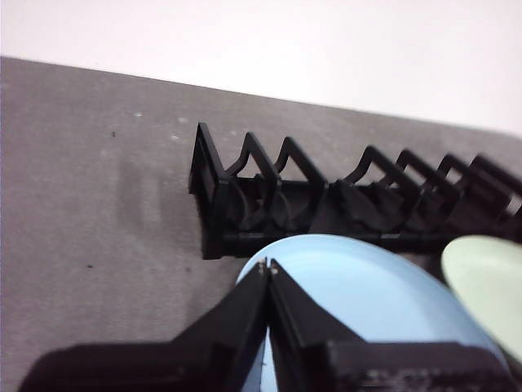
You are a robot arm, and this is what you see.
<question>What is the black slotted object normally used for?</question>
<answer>Holding dishes upright</answer>
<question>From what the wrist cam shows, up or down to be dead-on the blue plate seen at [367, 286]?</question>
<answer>down</answer>
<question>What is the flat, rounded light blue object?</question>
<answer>A plate</answer>
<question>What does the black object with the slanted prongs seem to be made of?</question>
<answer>It seems to be made of black plastic.</answer>
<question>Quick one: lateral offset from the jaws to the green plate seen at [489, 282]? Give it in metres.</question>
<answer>right 0.235m</answer>
